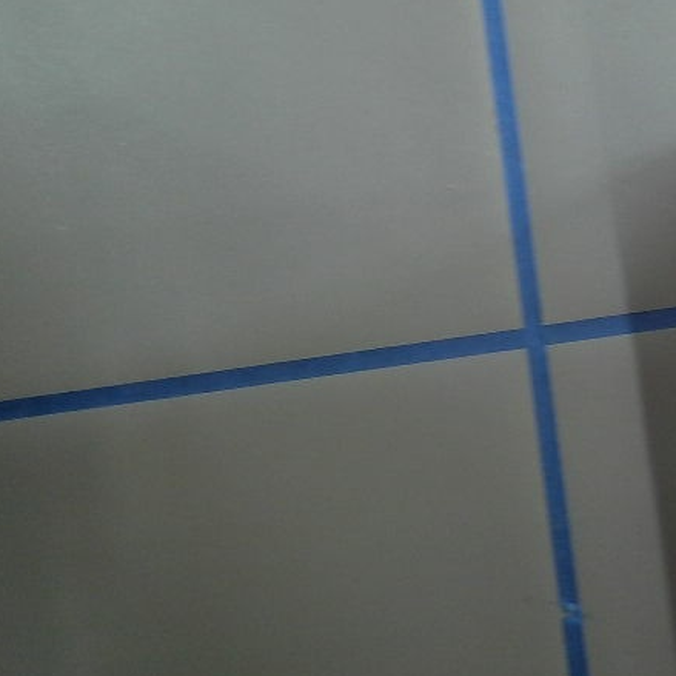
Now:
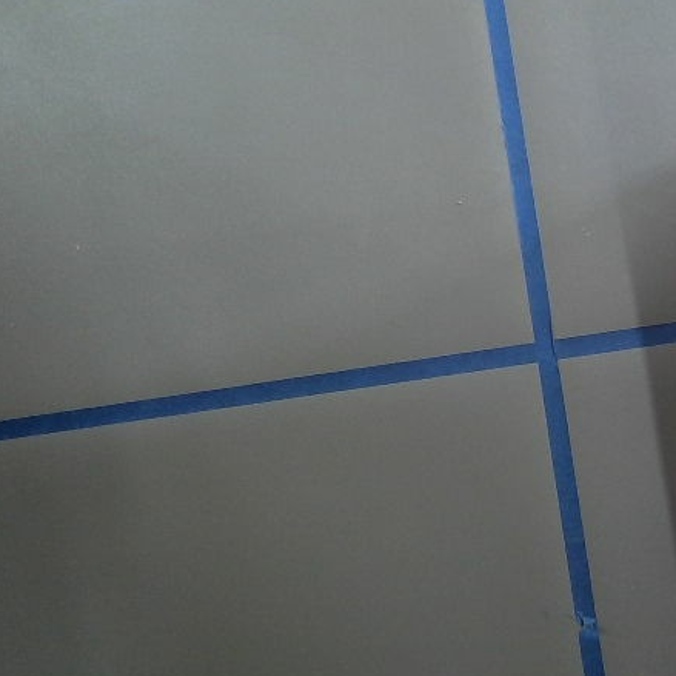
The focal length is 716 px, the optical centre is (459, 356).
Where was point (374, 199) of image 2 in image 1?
[363, 181]
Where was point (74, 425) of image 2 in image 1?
[57, 407]
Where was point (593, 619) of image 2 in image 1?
[576, 605]
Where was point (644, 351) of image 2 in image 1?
[632, 338]
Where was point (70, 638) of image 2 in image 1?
[52, 621]
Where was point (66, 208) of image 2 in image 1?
[50, 187]
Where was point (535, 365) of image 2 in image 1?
[522, 351]
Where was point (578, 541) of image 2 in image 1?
[564, 527]
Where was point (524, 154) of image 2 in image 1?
[514, 138]
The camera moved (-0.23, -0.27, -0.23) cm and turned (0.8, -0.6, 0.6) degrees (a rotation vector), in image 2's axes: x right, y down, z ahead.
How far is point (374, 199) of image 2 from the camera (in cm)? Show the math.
Same point in image 1: (363, 181)
Lens distortion: small
Without the rotation = (363, 181) rotated by (-0.8, 0.6, -0.6) degrees = (369, 193)
Shift in y = 193 - 199 = -6 px, too small to triangulate
Estimated depth ~ 35.8 cm
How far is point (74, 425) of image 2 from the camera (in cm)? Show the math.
Same point in image 1: (57, 407)
Lens distortion: small
Without the rotation = (57, 407) rotated by (-0.8, 0.6, -0.6) degrees = (67, 421)
Shift in x = 67 - 74 = -7 px, too small to triangulate
Estimated depth ~ 36.4 cm
